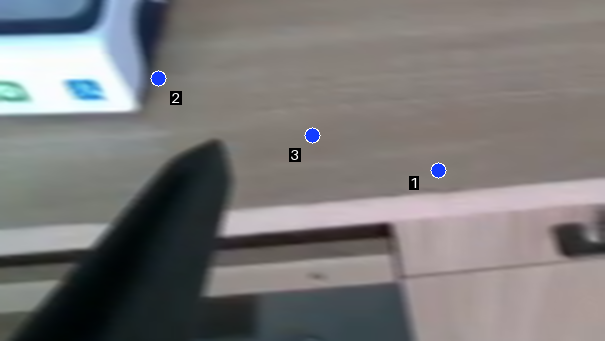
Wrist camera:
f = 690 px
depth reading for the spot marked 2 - 47.5 cm
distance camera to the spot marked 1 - 40.2 cm
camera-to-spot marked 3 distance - 43.1 cm
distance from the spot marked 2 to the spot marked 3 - 11.5 cm
